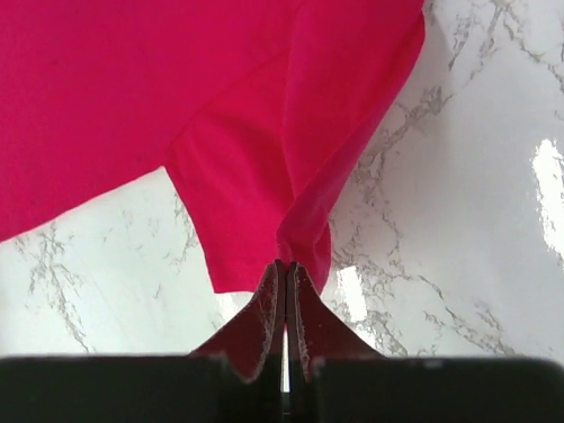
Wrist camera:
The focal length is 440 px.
Is pixel (153, 271) out past 40 cm from the camera? Reply YES or NO.
Answer: NO
Where along the depth axis is pixel (88, 185), counting from the camera?
Answer: roughly 34.1 cm
How far away from the viewer does pixel (64, 114) sit?
Answer: roughly 33.9 cm
What depth does the camera see pixel (385, 135) at?
Answer: roughly 23.8 cm
Which sits in front relative to the camera, pixel (518, 313) or pixel (15, 143)?
Answer: pixel (518, 313)
What distance separates pixel (153, 271) from pixel (385, 135)?
Answer: roughly 19.6 cm
Give me the range from the camera to pixel (421, 285).
Answer: roughly 24.3 cm
